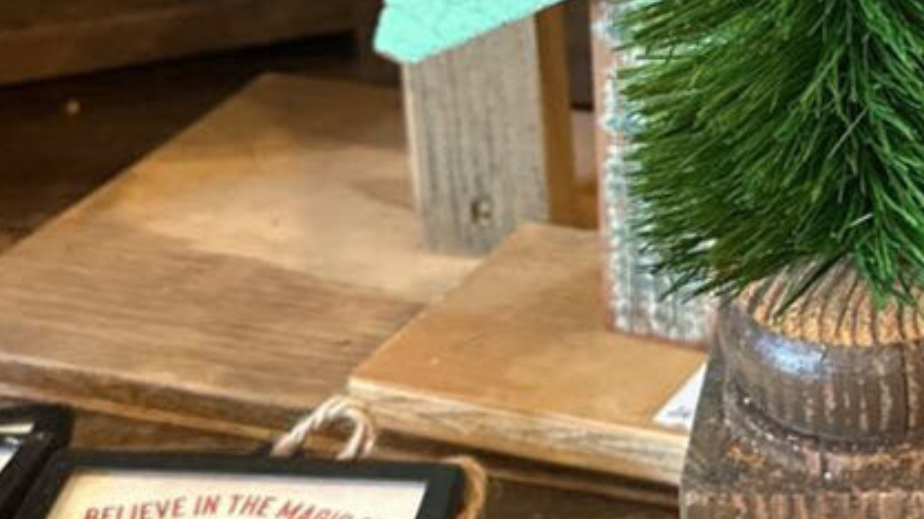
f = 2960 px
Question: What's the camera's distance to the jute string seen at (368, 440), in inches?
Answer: 29.7

